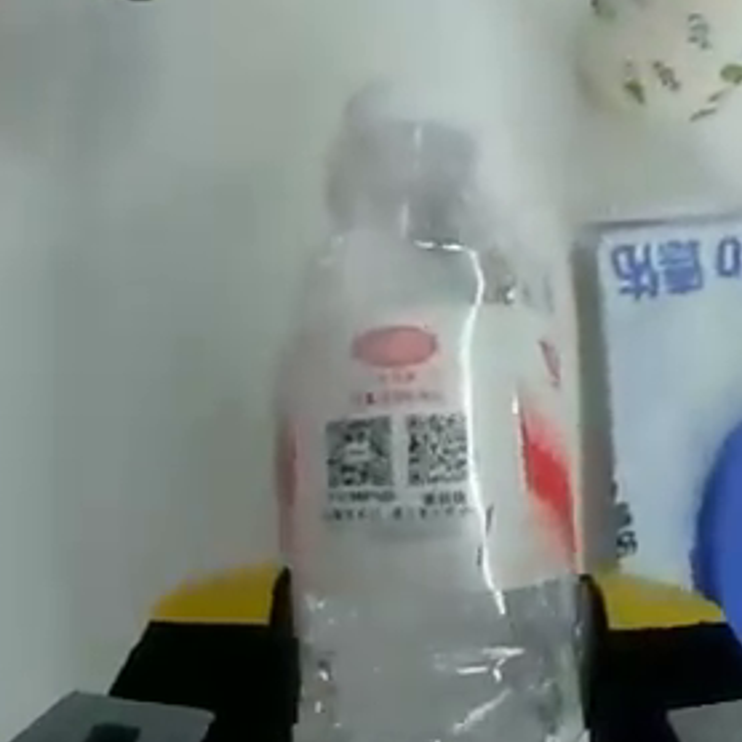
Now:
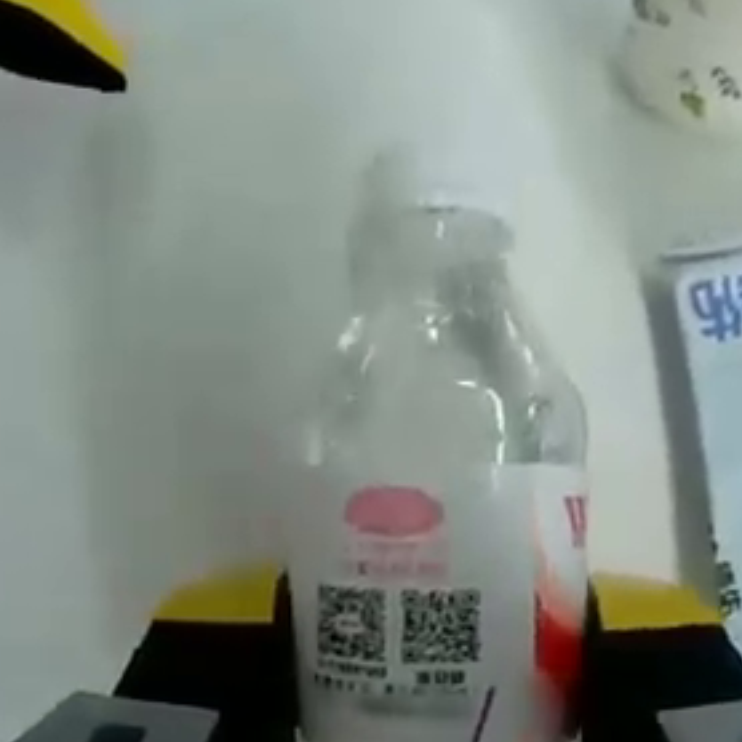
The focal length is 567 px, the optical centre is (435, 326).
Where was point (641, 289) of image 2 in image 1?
[570, 255]
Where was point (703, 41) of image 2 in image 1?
[644, 34]
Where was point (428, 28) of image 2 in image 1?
[409, 7]
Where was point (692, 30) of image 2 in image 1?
[635, 24]
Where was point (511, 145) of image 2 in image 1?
[466, 115]
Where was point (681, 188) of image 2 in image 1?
[619, 168]
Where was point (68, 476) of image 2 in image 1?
[28, 372]
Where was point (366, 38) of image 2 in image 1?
[352, 10]
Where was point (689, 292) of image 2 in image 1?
[611, 254]
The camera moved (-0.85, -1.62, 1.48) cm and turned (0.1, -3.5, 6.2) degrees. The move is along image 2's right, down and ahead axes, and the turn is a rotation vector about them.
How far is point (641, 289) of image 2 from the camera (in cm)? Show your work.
In image 1: (570, 255)
Lens distortion: too large to triangulate
Estimated depth ≈ 14.2 cm
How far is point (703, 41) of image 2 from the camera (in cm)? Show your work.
In image 1: (644, 34)
Lens distortion: too large to triangulate
Estimated depth ≈ 11.5 cm
